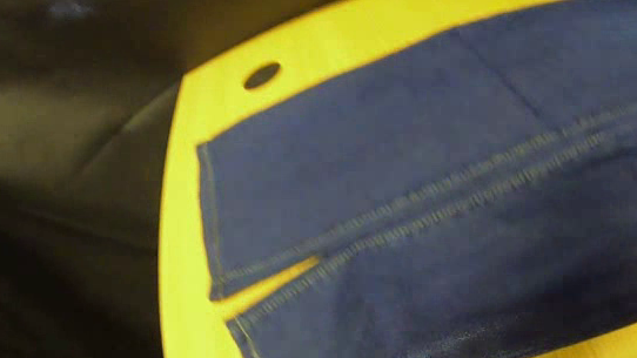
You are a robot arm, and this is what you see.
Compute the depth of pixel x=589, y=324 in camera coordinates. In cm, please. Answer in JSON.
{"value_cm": 11.9}
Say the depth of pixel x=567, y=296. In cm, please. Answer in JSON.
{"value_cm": 13.2}
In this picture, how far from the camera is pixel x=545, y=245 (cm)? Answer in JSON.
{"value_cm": 15.0}
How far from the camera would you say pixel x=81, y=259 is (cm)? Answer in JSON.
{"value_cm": 57.1}
